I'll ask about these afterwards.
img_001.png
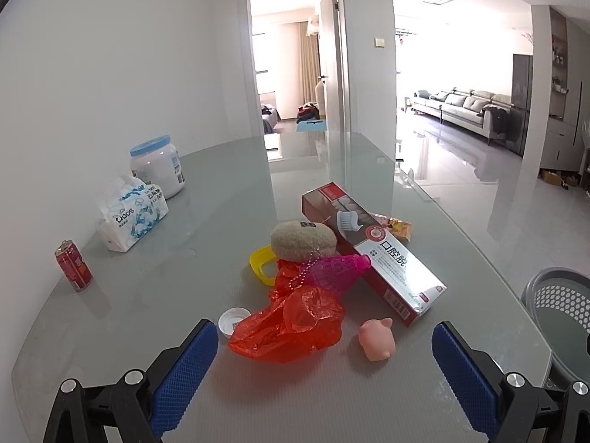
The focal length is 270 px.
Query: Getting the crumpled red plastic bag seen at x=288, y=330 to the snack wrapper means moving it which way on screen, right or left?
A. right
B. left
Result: A
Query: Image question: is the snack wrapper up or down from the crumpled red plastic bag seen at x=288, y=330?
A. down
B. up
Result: B
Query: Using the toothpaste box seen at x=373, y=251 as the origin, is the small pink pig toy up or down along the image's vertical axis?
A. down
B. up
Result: A
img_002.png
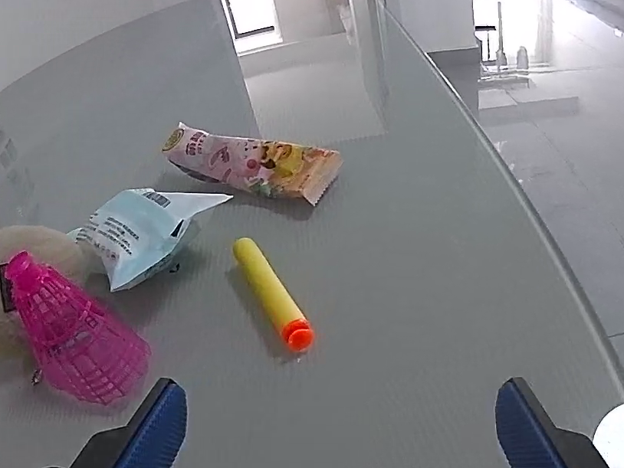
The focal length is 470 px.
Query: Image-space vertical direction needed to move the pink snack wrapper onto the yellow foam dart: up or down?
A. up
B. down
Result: B
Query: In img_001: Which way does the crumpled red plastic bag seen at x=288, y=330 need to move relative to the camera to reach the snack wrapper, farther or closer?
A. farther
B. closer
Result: A
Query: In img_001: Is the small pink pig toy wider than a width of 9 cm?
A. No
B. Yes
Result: A
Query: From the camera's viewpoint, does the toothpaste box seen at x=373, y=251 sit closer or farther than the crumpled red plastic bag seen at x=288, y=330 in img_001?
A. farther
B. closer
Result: A
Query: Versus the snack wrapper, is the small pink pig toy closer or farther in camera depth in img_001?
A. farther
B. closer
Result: B
